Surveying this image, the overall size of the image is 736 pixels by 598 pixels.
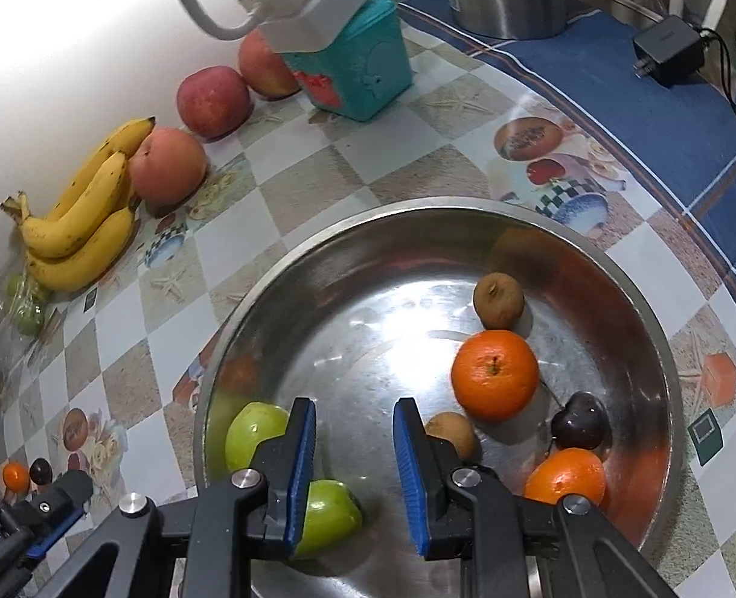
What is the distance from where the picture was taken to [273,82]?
0.293m

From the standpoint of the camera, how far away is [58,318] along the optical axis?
1.025ft

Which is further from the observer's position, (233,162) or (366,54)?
(233,162)

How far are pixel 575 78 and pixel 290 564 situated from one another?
38.7cm

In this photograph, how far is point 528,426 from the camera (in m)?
0.157

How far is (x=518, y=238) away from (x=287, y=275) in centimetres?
11.9

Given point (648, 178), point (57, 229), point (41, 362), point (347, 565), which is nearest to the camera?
point (347, 565)

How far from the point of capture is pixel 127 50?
26.4cm

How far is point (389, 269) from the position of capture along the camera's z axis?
19.9 cm

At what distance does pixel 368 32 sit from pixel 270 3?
74mm

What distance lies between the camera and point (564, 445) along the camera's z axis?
13.7cm

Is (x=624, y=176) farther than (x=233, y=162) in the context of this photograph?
No

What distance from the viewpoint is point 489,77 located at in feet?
0.818

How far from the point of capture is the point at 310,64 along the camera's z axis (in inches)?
8.88

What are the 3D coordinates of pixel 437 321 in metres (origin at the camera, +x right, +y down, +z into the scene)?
(0.036, 0.012, 0.189)

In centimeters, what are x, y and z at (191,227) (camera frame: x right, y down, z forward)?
(-14.5, -6.0, 27.7)

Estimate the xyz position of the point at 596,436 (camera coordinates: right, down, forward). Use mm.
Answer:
(98, 57, 128)

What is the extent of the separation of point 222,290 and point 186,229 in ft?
0.266

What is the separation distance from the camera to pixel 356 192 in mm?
237

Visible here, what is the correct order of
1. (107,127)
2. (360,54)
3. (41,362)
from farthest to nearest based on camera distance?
(107,127) > (41,362) > (360,54)

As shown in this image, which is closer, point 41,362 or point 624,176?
point 624,176

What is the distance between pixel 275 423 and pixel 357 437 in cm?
4.3

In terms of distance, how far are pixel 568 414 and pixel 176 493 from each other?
0.761 feet
